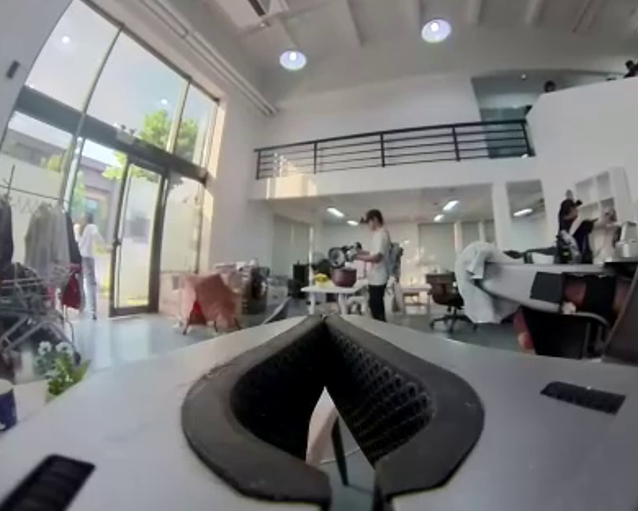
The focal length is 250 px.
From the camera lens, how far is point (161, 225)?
3.761 m

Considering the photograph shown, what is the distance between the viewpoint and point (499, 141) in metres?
3.909

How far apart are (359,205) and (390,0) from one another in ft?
14.932

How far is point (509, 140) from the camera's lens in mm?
3817

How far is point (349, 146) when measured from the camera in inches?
188.81

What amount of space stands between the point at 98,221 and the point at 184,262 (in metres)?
1.700

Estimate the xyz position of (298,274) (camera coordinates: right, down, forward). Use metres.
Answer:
(-0.579, 0.547, 7.183)

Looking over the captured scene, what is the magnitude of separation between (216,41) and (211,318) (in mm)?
5041

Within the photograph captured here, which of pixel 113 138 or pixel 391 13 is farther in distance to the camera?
pixel 391 13

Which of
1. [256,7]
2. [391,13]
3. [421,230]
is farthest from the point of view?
[421,230]

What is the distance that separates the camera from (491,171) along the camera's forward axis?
12.725 ft

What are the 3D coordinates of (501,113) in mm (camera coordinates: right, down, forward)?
(4490, -3187, 4530)

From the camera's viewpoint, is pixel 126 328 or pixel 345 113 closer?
pixel 126 328

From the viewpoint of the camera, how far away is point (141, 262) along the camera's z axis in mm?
3529

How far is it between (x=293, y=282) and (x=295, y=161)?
316.9 cm

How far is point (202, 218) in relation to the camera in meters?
4.528

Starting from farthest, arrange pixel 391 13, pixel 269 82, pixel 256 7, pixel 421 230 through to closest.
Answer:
pixel 421 230 → pixel 269 82 → pixel 391 13 → pixel 256 7

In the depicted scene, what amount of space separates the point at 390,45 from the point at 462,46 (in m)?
1.661

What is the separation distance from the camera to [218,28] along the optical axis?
348.4cm

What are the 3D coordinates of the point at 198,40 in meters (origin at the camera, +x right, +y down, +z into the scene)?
(-2.152, -3.603, 3.000)

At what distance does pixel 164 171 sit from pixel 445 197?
5.492m

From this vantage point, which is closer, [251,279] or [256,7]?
[256,7]

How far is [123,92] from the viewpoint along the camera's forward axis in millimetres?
2627
